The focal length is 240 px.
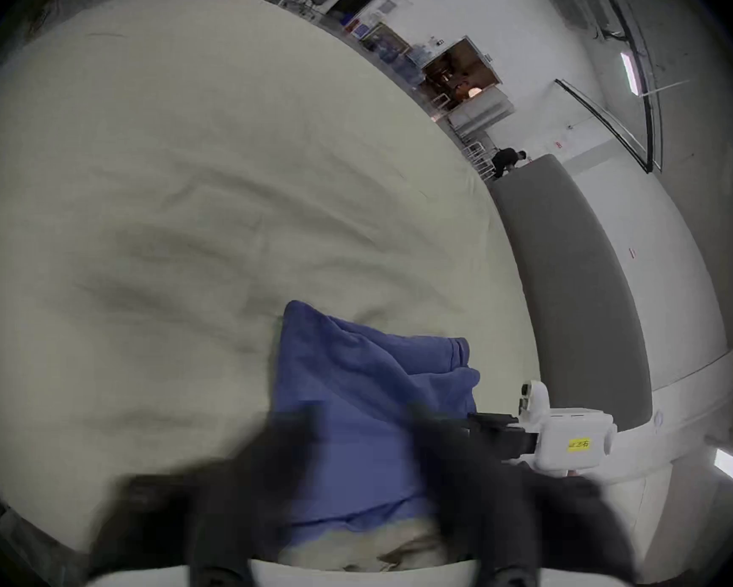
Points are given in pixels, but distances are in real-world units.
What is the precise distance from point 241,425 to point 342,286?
6.24 inches

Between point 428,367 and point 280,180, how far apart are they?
0.878ft

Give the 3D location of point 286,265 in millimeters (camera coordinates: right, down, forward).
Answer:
(-71, -25, 206)

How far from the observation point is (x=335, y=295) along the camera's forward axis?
0.234 meters

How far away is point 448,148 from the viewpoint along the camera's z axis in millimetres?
915

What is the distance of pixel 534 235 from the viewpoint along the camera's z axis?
39.82 inches

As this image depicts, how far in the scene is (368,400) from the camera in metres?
0.200

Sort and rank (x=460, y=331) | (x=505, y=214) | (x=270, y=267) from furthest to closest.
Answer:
(x=505, y=214)
(x=460, y=331)
(x=270, y=267)

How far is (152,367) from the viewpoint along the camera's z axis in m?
0.109

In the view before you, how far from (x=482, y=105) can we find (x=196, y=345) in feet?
23.927

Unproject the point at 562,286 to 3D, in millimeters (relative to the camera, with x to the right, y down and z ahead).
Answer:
(867, -34, 842)

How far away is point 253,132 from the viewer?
0.722 ft

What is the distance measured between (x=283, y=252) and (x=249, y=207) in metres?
0.054

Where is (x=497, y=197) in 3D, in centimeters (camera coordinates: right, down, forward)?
(79.2, -57.9, 125.0)

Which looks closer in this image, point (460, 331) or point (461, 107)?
point (460, 331)

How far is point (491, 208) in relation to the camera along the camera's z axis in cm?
106.7

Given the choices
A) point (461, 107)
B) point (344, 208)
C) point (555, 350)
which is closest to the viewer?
point (344, 208)

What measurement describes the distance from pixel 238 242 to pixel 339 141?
0.844 feet

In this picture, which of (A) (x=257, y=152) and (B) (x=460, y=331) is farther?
(B) (x=460, y=331)

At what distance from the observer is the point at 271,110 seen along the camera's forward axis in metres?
0.251

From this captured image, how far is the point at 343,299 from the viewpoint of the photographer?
24.0 centimetres

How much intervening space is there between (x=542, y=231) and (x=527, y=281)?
28.0 cm
